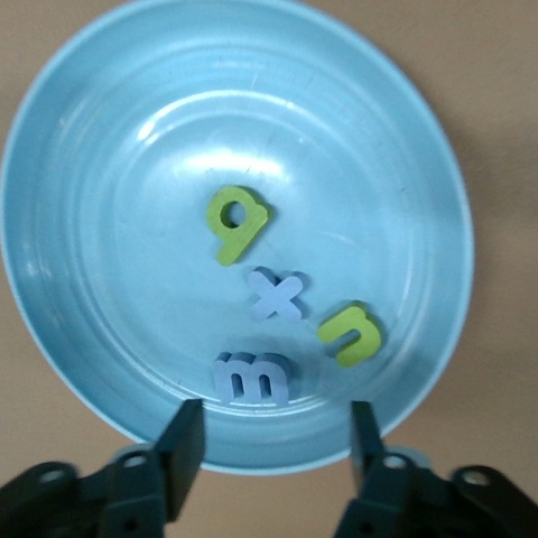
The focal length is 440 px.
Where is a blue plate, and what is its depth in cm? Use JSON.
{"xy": [86, 224], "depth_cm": 20.0}
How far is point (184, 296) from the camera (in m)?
0.205
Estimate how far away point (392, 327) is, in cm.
18.4
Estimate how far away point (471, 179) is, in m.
0.173
